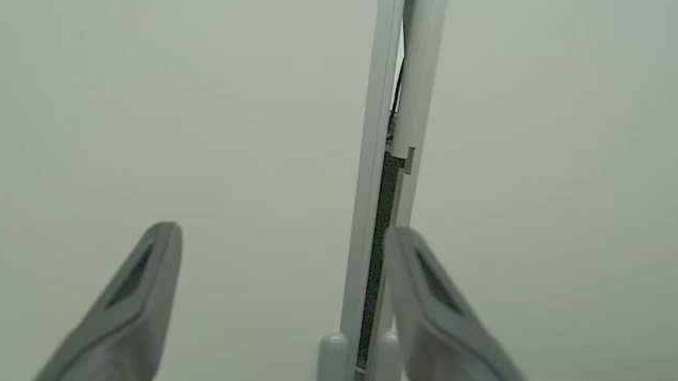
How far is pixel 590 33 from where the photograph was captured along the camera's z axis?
2.117ft

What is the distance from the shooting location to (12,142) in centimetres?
54.7

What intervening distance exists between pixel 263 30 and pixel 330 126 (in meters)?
0.132

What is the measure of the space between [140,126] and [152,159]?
4.0 centimetres

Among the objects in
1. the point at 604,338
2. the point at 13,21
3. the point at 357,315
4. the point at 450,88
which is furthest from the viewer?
the point at 604,338

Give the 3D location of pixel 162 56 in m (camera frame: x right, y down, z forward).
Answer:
(-0.193, -0.147, 0.559)

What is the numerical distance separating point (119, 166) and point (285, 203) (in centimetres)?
20.0

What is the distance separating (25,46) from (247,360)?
46.6 centimetres

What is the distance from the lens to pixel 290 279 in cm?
66.5

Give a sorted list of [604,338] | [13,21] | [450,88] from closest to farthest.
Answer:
1. [13,21]
2. [450,88]
3. [604,338]

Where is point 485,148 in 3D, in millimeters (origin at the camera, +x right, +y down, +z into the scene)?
(178, -52, 665)

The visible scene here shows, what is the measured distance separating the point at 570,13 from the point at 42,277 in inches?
27.56

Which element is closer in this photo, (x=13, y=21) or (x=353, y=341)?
(x=13, y=21)

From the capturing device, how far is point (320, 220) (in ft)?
2.136

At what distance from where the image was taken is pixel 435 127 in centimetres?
64.5

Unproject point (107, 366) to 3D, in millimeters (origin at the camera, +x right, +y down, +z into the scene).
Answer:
(-34, 26, 71)

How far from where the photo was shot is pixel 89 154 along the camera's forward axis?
569 mm

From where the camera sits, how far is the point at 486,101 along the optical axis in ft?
2.123

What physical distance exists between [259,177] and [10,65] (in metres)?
0.296

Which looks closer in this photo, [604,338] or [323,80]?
[323,80]

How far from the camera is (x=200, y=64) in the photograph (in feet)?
1.867

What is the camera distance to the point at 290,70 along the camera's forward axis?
1.942 feet

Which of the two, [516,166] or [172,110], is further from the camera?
[516,166]
